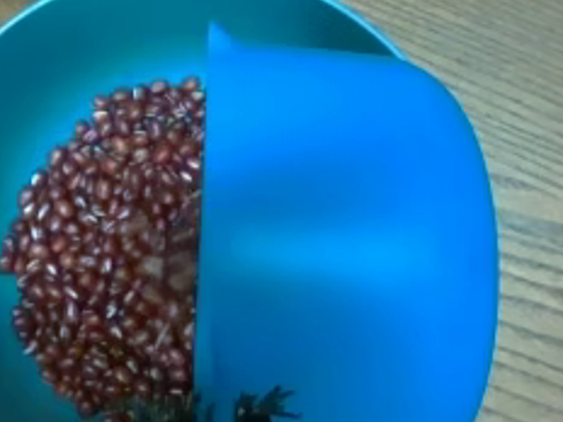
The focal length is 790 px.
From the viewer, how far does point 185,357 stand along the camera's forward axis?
0.263m

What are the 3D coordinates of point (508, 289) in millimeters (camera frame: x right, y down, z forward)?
(90, 31, 325)

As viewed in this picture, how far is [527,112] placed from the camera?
0.334 m

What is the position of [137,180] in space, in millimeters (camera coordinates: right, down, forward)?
(-50, -11, 268)

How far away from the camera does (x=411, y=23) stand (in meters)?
0.336

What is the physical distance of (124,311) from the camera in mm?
261

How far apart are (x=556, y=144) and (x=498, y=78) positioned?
0.036 meters

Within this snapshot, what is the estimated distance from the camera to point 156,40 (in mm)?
263

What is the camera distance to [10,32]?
22.3cm

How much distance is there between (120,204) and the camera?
0.873 ft

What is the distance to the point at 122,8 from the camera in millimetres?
242

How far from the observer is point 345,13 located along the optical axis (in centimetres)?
22.5

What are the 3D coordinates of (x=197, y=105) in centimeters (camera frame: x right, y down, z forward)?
(-3.0, -3.8, 27.7)

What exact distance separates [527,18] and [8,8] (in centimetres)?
22.4
